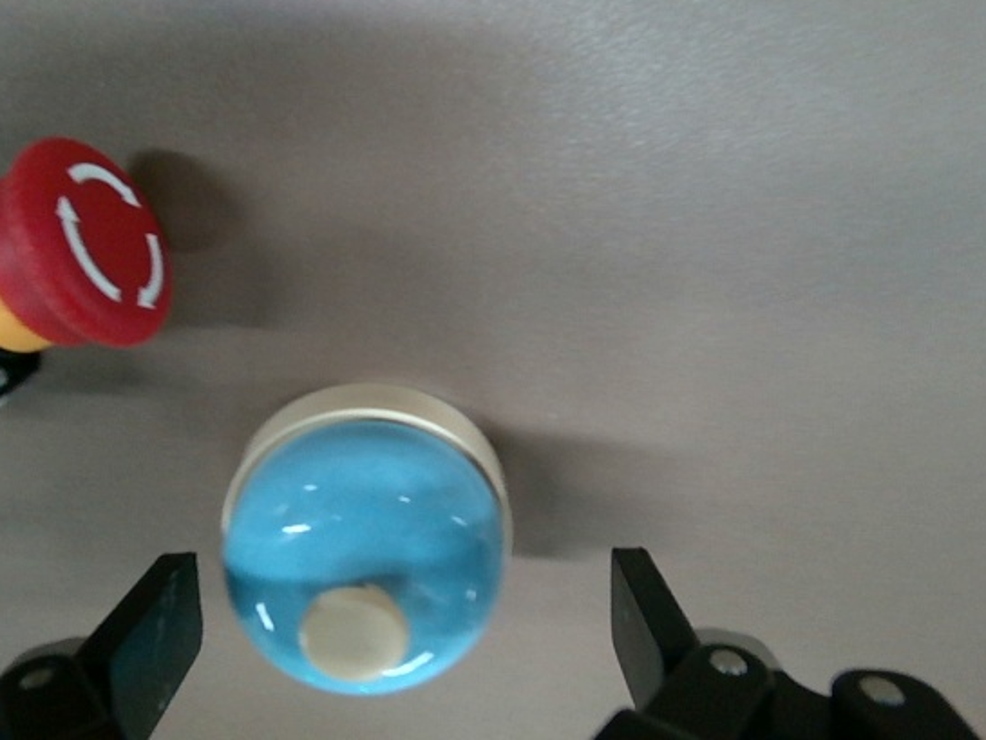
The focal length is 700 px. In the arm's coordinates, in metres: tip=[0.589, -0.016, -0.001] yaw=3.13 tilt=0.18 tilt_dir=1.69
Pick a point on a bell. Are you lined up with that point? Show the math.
Bell: pixel (366, 550)
Spot straight below the gripper: (404, 563)
Offset right in the picture: about -0.005 m
Offset up in the picture: about 0.024 m
Picture right, in the arm's axes = (cos(yaw), sin(yaw)) = (cos(3.13), sin(3.13)) = (-1.000, 0.012)
Picture up, in the arm's axes = (-sin(yaw), cos(yaw)) = (-0.012, -1.000)
Move = offset right * picture right + offset up * picture up = -0.005 * (-1.000, 0.012) + 0.024 * (-0.012, -1.000) = (0.005, -0.024) m
Target = tip + move = (0.589, -0.016) + (0.005, -0.024) = (0.594, -0.040) m
Distance to move = sqrt(0.005^2 + (-0.024)^2) = 0.025 m
Lined up (within 0.02 m)? 0.025 >= 0.02, so no
